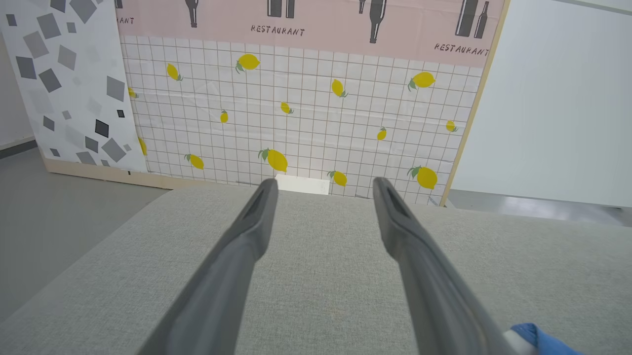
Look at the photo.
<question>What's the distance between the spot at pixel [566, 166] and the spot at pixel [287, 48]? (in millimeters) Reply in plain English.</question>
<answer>In the real scene, the spot at pixel [566, 166] and the spot at pixel [287, 48] are separated by 1334 mm, point to point.</answer>
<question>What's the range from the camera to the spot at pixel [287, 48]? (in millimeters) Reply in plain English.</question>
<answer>The depth of the spot at pixel [287, 48] is 788 mm.</answer>
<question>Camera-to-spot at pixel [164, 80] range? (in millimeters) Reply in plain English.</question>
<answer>The camera depth at the spot at pixel [164, 80] is 870 mm.</answer>
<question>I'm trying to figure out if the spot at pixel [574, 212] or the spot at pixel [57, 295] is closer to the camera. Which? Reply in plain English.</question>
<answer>Depth-wise, of the spot at pixel [574, 212] and the spot at pixel [57, 295], the nearer is the spot at pixel [57, 295].</answer>
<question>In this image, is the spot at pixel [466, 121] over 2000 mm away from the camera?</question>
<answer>Nope</answer>
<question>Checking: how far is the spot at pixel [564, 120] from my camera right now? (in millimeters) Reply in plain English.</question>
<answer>In this image, the depth of the spot at pixel [564, 120] is roughly 971 mm.</answer>
